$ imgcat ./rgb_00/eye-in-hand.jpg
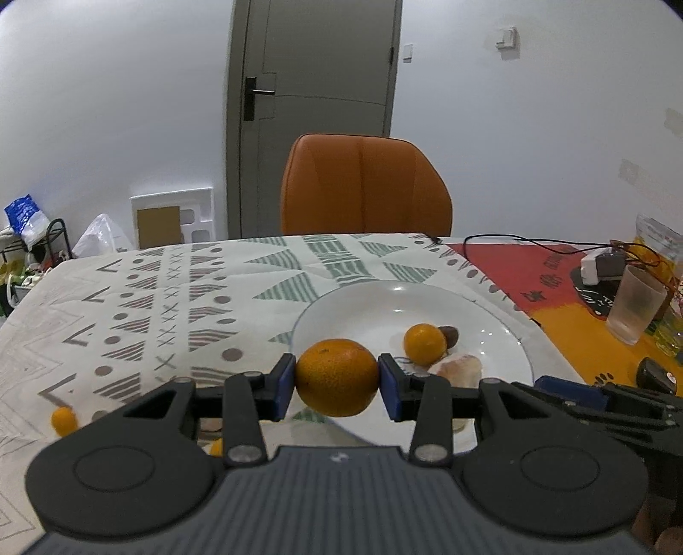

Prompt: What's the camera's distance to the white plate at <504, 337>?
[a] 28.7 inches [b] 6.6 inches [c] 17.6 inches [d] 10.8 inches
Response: [d]

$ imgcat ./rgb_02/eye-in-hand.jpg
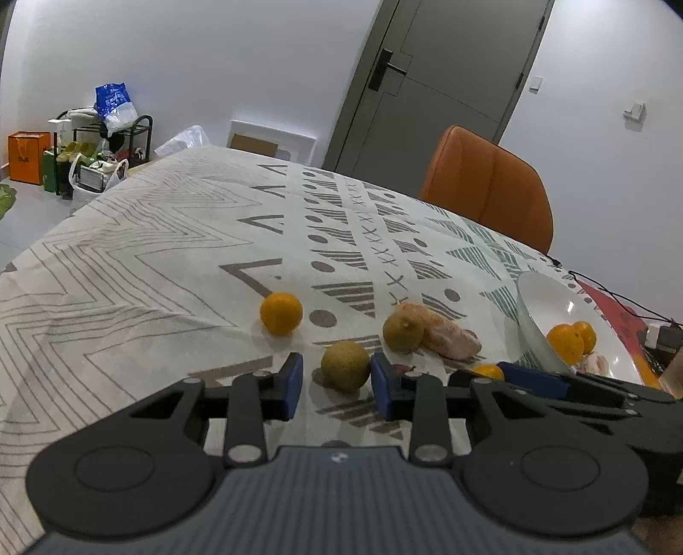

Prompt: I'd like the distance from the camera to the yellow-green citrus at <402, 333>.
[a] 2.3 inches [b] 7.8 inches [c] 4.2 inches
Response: [b]

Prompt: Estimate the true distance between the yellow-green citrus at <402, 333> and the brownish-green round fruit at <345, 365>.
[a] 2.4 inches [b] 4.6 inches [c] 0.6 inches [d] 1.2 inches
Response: [a]

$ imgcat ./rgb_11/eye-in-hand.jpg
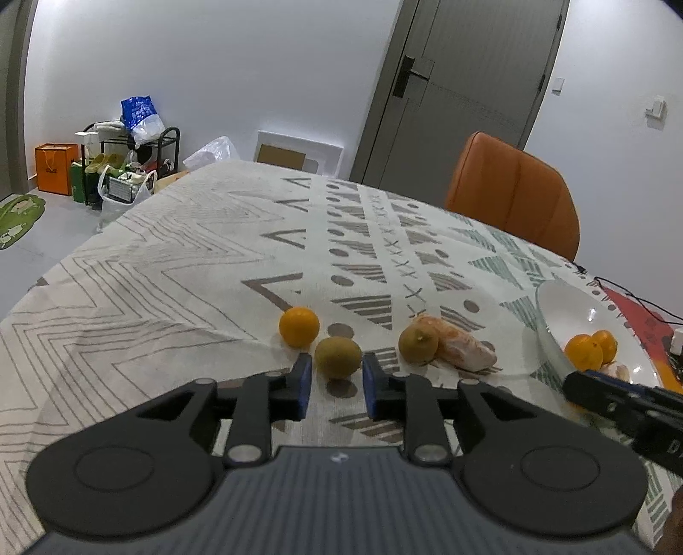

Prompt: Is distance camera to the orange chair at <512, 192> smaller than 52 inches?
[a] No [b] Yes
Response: [b]

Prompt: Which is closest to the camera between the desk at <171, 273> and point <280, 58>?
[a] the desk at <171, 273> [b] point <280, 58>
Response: [a]

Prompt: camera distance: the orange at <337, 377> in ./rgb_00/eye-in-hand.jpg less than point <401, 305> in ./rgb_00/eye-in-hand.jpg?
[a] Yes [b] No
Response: [a]

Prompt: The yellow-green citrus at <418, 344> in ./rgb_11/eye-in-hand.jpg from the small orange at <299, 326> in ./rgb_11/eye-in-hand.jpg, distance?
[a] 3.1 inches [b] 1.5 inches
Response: [a]

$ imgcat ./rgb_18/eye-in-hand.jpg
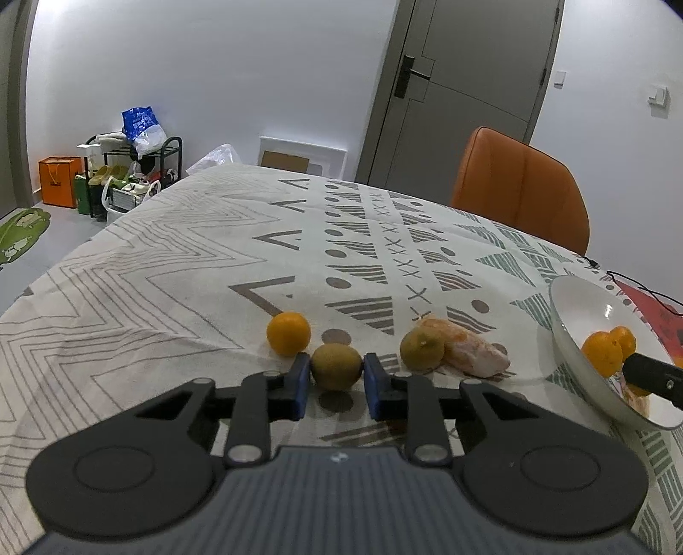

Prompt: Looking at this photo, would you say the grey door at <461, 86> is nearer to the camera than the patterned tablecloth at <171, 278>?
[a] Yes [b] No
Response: [b]

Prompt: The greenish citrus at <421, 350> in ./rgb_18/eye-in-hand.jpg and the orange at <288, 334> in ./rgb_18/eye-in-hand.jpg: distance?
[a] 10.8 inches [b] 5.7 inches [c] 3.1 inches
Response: [c]

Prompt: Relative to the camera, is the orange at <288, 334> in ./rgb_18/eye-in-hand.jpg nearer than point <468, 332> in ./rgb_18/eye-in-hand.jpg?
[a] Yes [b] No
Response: [a]

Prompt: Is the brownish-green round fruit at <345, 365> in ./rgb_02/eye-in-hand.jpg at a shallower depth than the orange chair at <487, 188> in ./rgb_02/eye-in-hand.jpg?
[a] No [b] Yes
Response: [b]

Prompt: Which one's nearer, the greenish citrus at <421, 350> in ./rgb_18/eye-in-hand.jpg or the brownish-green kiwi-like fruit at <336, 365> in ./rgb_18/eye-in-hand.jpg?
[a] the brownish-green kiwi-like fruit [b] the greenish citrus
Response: [a]

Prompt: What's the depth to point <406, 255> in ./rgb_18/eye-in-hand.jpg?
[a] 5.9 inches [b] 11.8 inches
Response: [b]

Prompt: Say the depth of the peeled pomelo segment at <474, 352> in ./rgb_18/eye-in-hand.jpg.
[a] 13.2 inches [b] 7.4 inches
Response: [b]

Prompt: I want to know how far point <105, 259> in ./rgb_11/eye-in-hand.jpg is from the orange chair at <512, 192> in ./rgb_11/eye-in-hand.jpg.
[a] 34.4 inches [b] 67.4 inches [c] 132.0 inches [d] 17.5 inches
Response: [a]

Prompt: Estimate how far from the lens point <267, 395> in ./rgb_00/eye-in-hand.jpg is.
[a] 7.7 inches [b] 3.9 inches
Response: [b]

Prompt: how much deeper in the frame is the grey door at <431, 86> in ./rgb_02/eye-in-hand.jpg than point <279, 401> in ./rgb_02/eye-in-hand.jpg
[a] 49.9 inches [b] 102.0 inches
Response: [a]

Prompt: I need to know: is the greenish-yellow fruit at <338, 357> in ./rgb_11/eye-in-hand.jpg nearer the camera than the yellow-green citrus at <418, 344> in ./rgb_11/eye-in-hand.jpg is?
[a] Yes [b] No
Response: [a]

